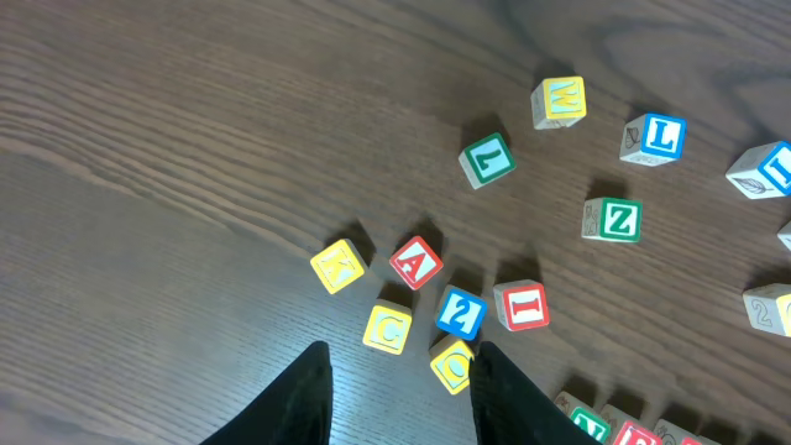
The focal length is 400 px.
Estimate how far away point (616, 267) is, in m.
0.320
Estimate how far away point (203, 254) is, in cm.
32.5
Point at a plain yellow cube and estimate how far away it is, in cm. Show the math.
Pixel: (451, 354)
Edge pixels: (438, 376), (471, 350)
Apparent size = √((471 − 438)² + (376 − 350)²) = 42 px
Real size ≈ 3.0 cm
Depth = focal length × real size ÷ apparent size = 400 × 3.0 ÷ 42 = 28.6 cm
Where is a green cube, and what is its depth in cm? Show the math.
Pixel: (487, 162)
Edge pixels: (465, 171), (508, 150)
Apparent size = √((508 − 465)² + (171 − 150)²) = 48 px
Real size ≈ 3.5 cm
Depth = focal length × real size ÷ apparent size = 400 × 3.5 ÷ 48 = 29.2 cm
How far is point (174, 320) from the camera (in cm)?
32.4
